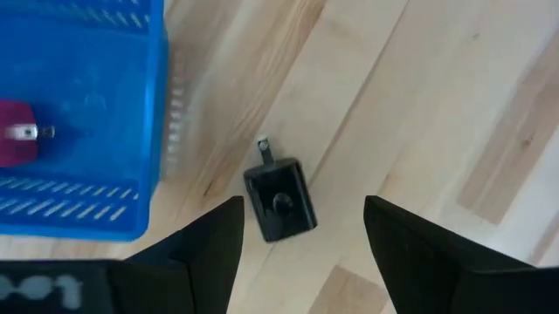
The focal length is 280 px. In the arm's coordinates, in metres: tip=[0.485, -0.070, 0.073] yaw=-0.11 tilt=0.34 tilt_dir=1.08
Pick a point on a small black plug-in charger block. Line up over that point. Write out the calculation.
Small black plug-in charger block: at (279, 201)
Where the gripper would land: (291, 193)
Error right in the image: about -0.006 m
Error up in the image: about -0.004 m
Image right, in the arm's axes = (cos(yaw), sin(yaw)) = (cos(-0.11), sin(-0.11)) = (0.994, -0.110)
Image up, in the arm's axes = (-sin(yaw), cos(yaw)) = (0.110, 0.994)
Move = error right * image right + error up * image up = -0.006 * (0.994, -0.110) + (-0.004) * (0.110, 0.994) = (-0.006, -0.003) m
Target = tip + move = (0.485, -0.070) + (-0.006, -0.003) = (0.479, -0.073) m
Length of the move = sqrt((-0.006)^2 + (-0.003)^2) = 0.007 m
Lined up to begin with (within 0.02 m)? 0.007 < 0.02, so yes
